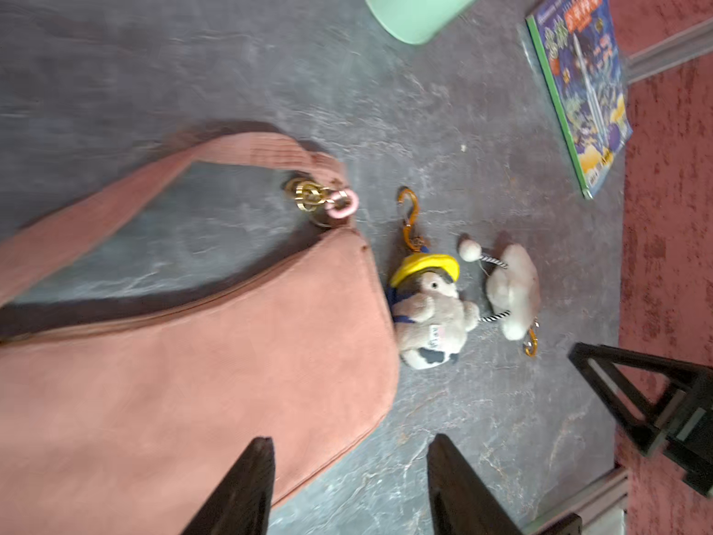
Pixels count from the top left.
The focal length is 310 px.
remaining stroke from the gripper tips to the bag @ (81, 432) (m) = 0.041
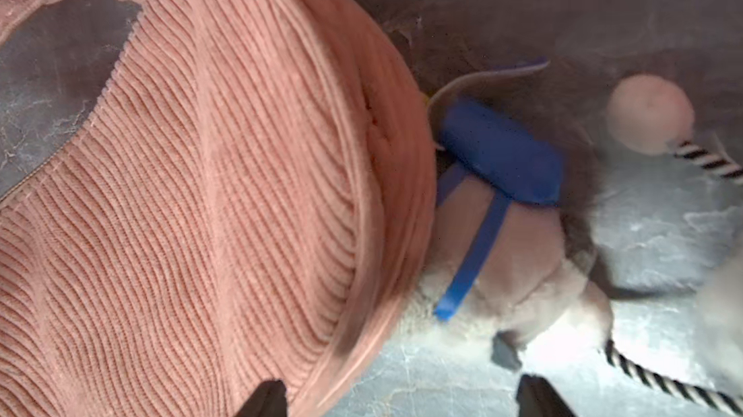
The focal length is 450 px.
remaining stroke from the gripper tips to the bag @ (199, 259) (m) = 0.062
